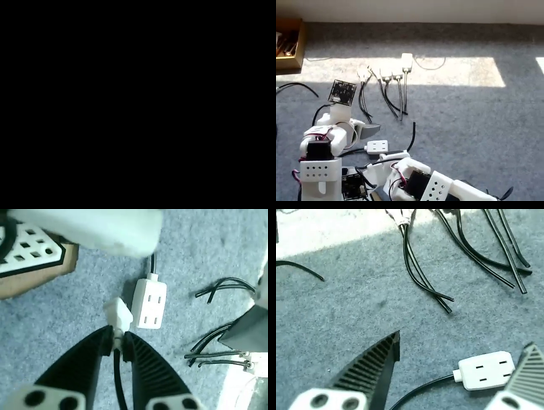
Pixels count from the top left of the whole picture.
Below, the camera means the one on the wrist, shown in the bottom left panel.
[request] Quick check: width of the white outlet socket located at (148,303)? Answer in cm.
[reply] My estimate is 3.2 centimetres.
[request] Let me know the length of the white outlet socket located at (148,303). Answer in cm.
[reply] That's around 5.1 centimetres.
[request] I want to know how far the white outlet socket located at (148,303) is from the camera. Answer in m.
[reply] The depth is 0.179 metres.
